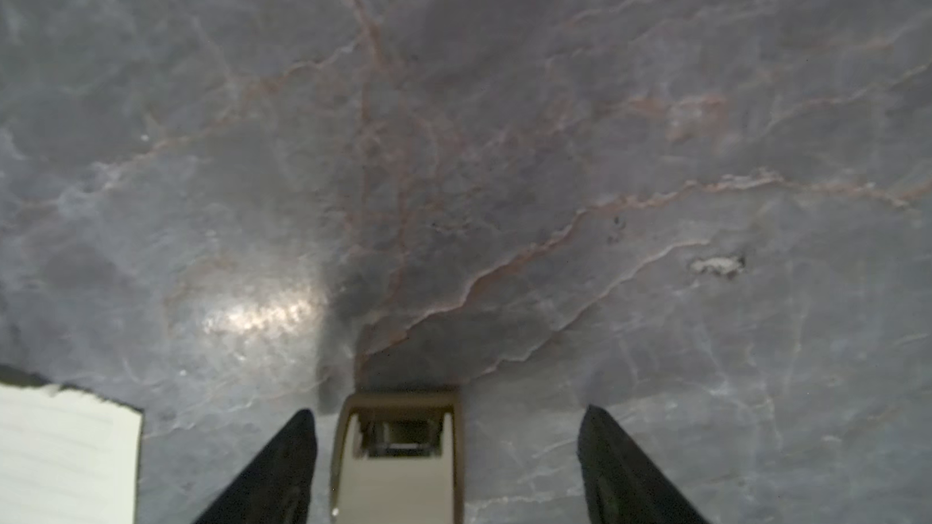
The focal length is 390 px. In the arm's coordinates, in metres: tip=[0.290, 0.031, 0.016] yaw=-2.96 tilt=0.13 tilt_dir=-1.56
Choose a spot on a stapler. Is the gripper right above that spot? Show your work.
Stapler: at (396, 476)
Where the gripper would land: (449, 435)
Offset right in the image ≈ -0.010 m
Offset up in the image ≈ 0.010 m (as if seen from straight overhead; perspective puts the point's pixel below the landing spot)
Image right, in the arm's axes = (cos(yaw), sin(yaw)) = (cos(-2.96), sin(-2.96)) = (-0.984, -0.181)
Image up, in the arm's axes = (-sin(yaw), cos(yaw)) = (0.181, -0.984)
Move = offset right × image right + offset up × image up = -0.010 × (-0.984, -0.181) + 0.010 × (0.181, -0.984) = (0.012, -0.008) m
New position = tip + move = (0.290, 0.031) + (0.012, -0.008) = (0.302, 0.023) m
Length of the move = √(0.012² + (-0.008)²) = 0.014 m
Lined up (within 0.02 m)? 0.014 < 0.02, so yes
